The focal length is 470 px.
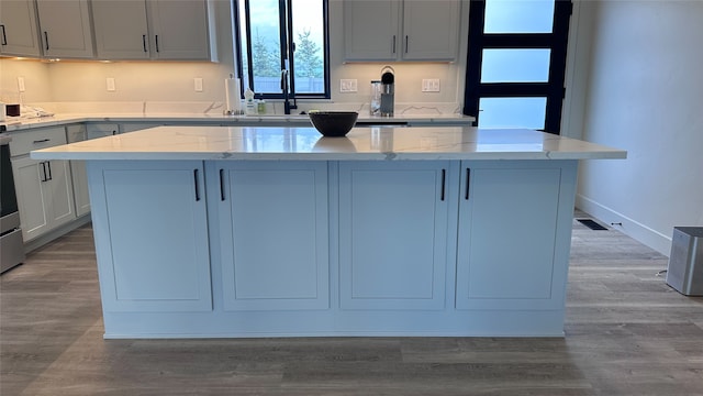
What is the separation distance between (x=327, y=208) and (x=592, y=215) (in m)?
3.24

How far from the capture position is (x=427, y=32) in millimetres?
4164

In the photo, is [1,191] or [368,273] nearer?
[368,273]

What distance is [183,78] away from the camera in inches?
180

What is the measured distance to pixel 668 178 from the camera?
3.27 metres

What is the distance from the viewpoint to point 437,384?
1.84 meters

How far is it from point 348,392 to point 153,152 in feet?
3.83

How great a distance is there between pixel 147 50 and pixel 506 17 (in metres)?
3.27

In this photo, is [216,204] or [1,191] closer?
[216,204]

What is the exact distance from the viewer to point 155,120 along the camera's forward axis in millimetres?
4059

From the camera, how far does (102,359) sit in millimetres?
2014

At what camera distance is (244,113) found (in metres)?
4.41

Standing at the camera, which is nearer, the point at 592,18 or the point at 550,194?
the point at 550,194

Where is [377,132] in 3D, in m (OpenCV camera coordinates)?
(0.14, -0.36, 2.59)

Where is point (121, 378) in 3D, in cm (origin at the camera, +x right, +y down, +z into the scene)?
(-91, 71, 188)

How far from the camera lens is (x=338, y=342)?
7.02ft

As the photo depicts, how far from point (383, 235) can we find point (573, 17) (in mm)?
3490

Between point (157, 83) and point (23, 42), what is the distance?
1.10 m

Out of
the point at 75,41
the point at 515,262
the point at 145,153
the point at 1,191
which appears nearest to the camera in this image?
the point at 145,153

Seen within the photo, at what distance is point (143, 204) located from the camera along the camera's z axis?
2.04 m

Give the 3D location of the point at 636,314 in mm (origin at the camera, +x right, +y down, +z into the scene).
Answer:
(1454, 591, 2418)

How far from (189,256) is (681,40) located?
11.0 ft

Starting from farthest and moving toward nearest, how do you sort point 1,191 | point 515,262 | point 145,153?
1. point 1,191
2. point 515,262
3. point 145,153
